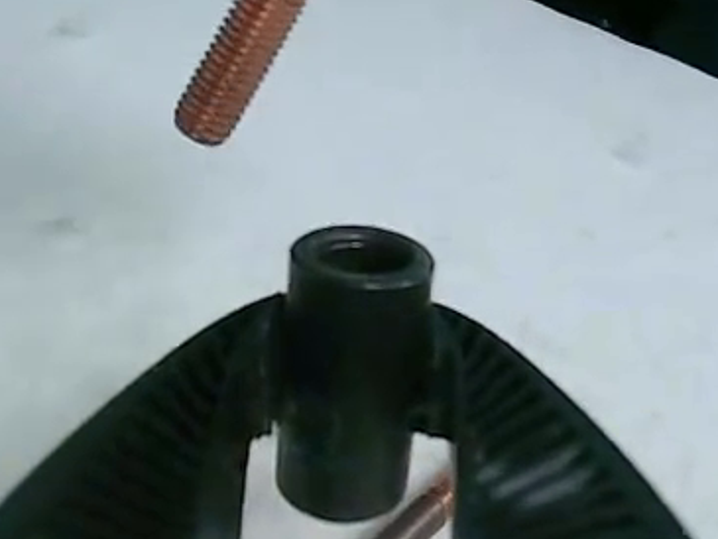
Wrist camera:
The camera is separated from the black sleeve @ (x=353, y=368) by 121 mm.
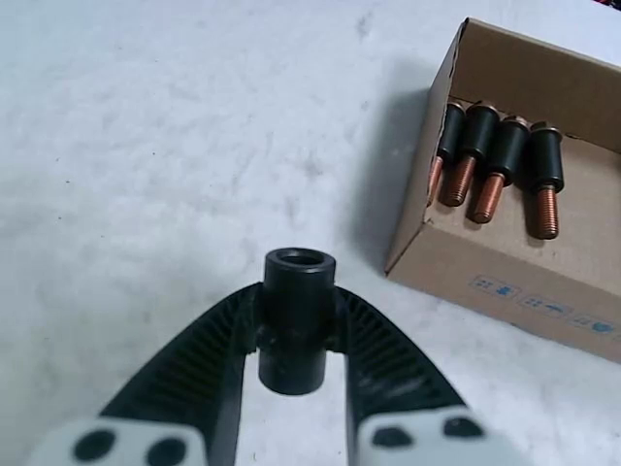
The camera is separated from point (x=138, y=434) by 74 mm.
